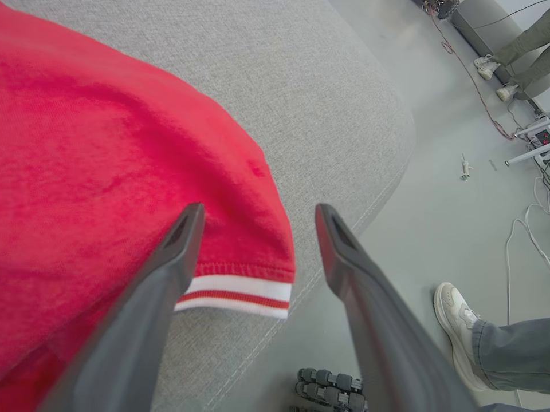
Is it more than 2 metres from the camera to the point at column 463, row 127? no
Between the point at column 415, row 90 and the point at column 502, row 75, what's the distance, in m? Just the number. 1.52
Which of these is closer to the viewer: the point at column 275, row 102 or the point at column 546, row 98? point at column 275, row 102
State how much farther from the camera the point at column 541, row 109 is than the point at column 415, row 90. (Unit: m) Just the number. 0.86
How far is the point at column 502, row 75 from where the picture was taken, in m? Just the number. 2.32
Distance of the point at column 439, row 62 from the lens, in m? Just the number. 1.88
